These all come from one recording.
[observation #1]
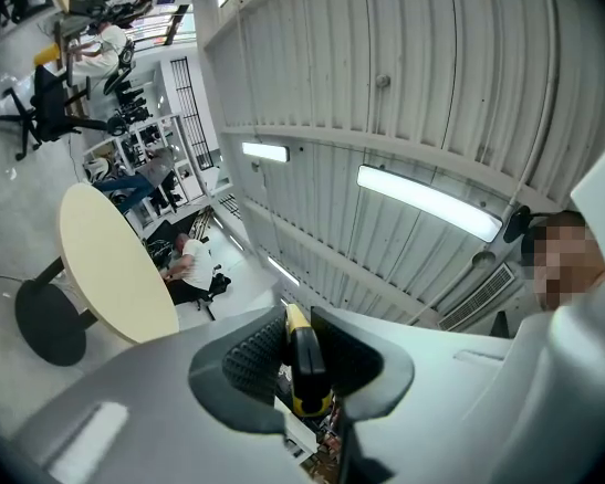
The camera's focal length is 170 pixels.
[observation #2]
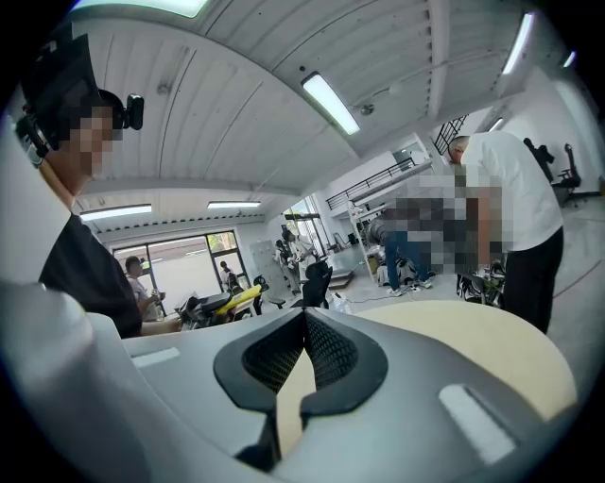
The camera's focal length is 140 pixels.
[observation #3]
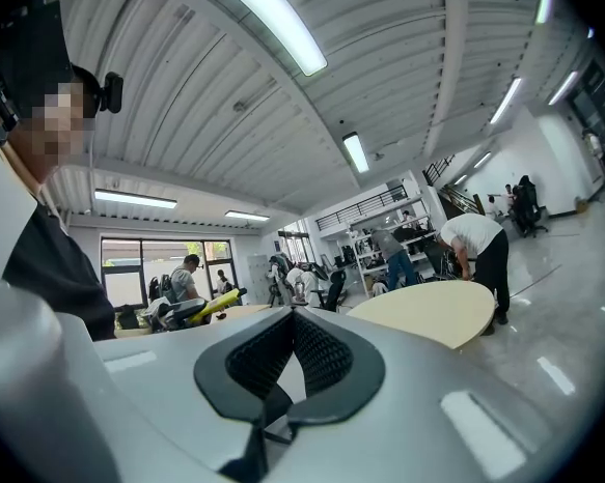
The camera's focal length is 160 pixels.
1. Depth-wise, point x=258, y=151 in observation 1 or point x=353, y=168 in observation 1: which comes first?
point x=353, y=168 in observation 1
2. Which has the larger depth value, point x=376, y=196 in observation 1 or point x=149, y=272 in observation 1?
point x=376, y=196 in observation 1
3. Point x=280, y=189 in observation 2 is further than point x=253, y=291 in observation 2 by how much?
3.1 m
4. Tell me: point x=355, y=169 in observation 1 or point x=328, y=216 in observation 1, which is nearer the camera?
point x=355, y=169 in observation 1
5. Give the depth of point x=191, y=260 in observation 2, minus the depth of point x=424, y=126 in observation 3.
1.3 m
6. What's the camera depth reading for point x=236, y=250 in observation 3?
4.5 m
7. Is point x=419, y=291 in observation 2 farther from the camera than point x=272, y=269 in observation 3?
no
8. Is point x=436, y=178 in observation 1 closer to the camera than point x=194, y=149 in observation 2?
yes
